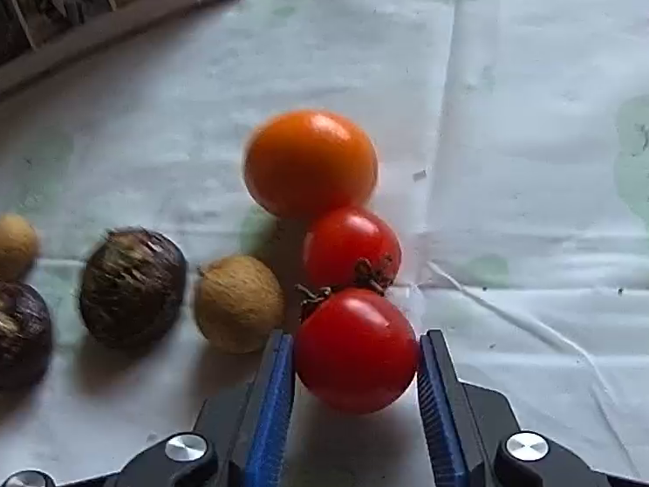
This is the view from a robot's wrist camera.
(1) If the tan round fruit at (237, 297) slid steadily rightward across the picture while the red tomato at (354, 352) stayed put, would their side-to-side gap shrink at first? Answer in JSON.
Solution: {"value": "yes"}
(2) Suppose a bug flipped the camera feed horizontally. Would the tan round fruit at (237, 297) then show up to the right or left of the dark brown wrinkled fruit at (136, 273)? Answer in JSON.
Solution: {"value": "left"}
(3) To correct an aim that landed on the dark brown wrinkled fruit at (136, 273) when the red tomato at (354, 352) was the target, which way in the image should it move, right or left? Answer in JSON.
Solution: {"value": "right"}
